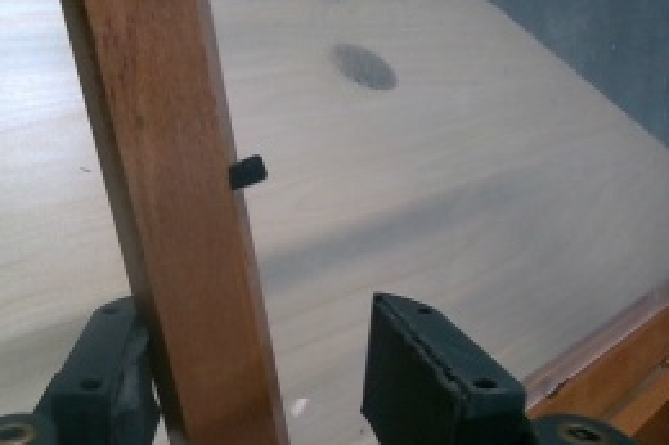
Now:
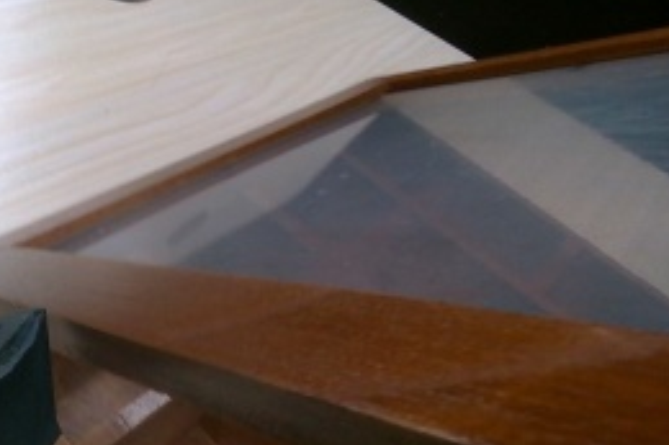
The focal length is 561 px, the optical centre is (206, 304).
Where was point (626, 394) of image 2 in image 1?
on the gripper
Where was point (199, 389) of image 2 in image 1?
on the gripper
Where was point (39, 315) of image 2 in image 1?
on the gripper
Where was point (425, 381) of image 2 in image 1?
on the gripper
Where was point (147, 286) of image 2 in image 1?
out of view
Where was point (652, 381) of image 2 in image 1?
on the gripper
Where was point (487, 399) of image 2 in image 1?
on the gripper
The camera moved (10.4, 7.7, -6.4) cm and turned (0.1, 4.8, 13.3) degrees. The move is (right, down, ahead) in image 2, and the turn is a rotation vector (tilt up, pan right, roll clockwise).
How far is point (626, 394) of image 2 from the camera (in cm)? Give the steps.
In image 1: it moves with the camera, so can't triangulate
Estimated depth ≈ 5.6 cm
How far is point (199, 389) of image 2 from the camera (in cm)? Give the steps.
In image 1: it moves with the camera, so can't triangulate
Estimated depth ≈ 8.5 cm
